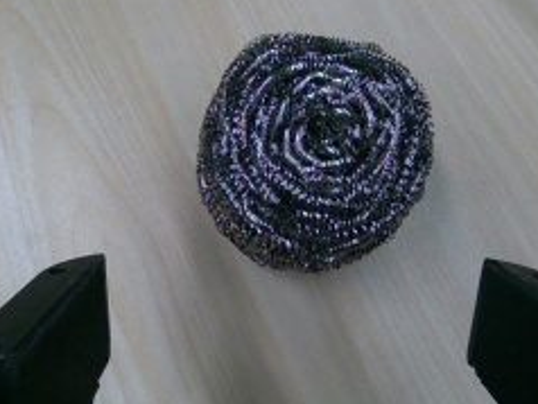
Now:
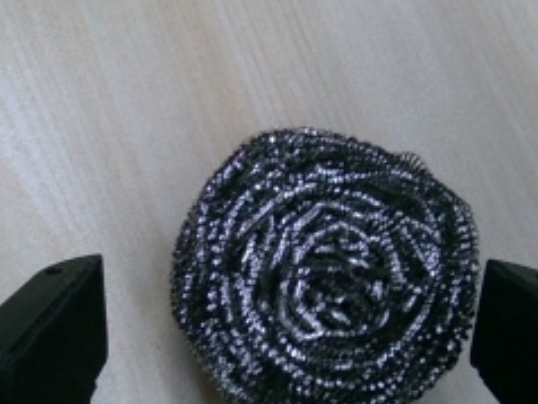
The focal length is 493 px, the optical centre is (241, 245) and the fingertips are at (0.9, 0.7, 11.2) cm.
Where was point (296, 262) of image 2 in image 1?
[295, 116]
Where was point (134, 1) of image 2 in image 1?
out of view
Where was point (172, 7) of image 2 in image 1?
out of view
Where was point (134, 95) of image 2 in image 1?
[156, 47]
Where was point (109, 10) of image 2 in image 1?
out of view
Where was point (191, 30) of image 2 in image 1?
out of view
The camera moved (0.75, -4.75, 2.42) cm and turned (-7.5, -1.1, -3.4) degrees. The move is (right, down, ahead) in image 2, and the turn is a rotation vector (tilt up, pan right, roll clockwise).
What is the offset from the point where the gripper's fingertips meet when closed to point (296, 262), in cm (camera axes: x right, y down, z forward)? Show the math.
In image 1: (295, 116)
Lens distortion: small
Corrected for the turn = (295, 116) rotated by (7.5, 1.1, 3.4) degrees = (317, 48)
Shift in y = 48 - 262 = -214 px
Pixels from centre = 48 - 245 = -197 px
Depth = (focal length · move down - pixels from centre · move ahead) / shift = (493 · (-4.75) - (-197) · 2.42) / (-214) = (-2341.75 - (-476.74)) / (-214) = -1865.01 / (-214) = 8.7 cm
Right of the camera = (x - centre x) · depth / focal length = (296 - 241) · 8.7 / 493 = 1.0 cm
Down from the camera = (y - centre y) · depth / focal length = (262 - 245) · 8.7 / 493 = 0.3 cm
Offset = (right, down, depth) - fingertips = (1.0, 0.3, 8.7) - (0.9, 0.7, 11.2) = (0.1, -0.4, -2.5) cm
Between the fingers? maybe
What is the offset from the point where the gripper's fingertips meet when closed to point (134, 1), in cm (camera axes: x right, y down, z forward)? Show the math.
In image 1: out of view, so can't triangulate
Estimated depth ≈ 12.8 cm
Right of the camera = (x - centre x) · depth / focal length = (134 - 241) · 12.8 / 493 = -2.8 cm
Down from the camera = (y - centre y) · depth / focal length = (1 - 245) · 12.8 / 493 = -6.3 cm
Offset = (right, down, depth) - fingertips = (-2.8, -6.3, 12.8) - (0.9, 0.7, 11.2) = (-3.7, -7.0, 1.6) cm
Between the fingers? no
